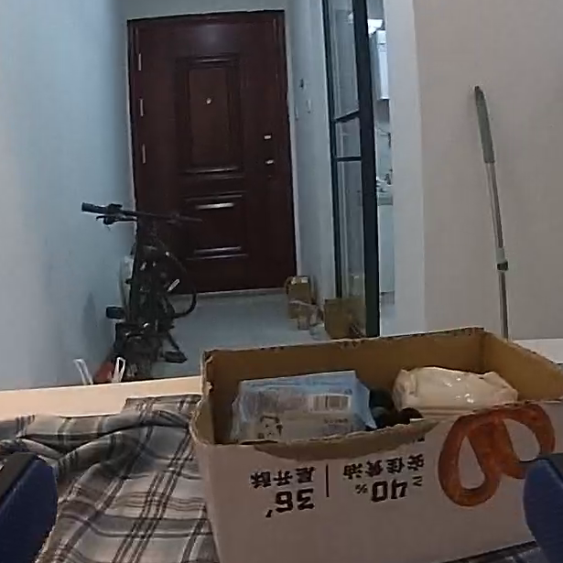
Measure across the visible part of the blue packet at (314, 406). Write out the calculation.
True size ≈ 7.7 cm
Edges: (233, 416), (368, 400)
Size in the image = √((368 − 233)² + (416 − 400)²) = 136 px
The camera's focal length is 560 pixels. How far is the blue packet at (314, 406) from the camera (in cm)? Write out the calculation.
Distance = focal length × true size / size in the image = 560 × 7.7 / 136 = 31.7 cm
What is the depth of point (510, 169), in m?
1.646
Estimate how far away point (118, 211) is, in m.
2.080
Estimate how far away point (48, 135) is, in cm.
195.9
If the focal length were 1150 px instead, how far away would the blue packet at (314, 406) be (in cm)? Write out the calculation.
Distance = focal length × true size / size in the image = 1150 × 7.7 / 136 = 65.1 cm
